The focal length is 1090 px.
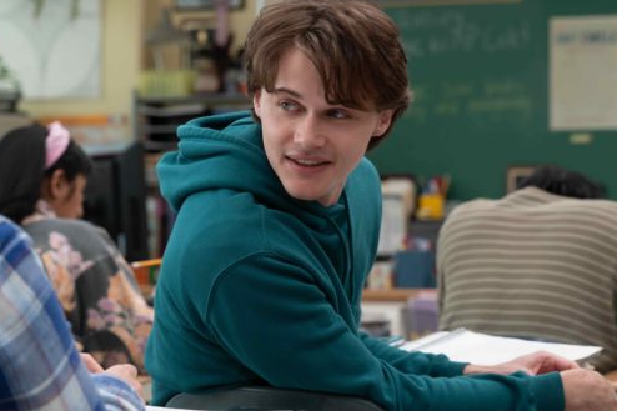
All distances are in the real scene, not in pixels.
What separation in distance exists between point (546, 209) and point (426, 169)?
3.31m

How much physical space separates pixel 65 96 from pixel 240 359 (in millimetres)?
5381

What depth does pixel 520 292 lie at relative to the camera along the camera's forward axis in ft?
9.01

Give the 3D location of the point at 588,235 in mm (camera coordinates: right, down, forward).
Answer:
(676, 72, 2652)

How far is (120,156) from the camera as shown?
11.4 ft

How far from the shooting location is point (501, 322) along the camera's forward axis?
2.78 m

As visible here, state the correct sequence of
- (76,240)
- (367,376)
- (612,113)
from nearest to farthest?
(367,376) → (76,240) → (612,113)

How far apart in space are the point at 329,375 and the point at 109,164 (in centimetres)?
218

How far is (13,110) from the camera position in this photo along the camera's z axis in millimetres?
6227

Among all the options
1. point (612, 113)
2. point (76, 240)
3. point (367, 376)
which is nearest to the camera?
point (367, 376)

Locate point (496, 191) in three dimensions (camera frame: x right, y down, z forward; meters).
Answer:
(1.04, -0.08, 6.05)

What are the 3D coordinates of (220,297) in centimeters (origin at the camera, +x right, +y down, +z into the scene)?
(-11, 12, 140)

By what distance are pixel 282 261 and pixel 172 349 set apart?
0.22m

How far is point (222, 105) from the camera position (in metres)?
6.51

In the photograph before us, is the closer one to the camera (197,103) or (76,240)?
(76,240)

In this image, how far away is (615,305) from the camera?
8.64 feet

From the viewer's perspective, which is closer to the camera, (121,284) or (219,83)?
(121,284)

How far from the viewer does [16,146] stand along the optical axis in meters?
2.81

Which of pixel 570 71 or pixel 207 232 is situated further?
pixel 570 71

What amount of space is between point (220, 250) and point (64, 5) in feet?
17.9

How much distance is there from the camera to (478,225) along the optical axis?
282 cm

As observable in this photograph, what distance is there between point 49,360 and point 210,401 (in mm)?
548

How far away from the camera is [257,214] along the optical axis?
1434mm
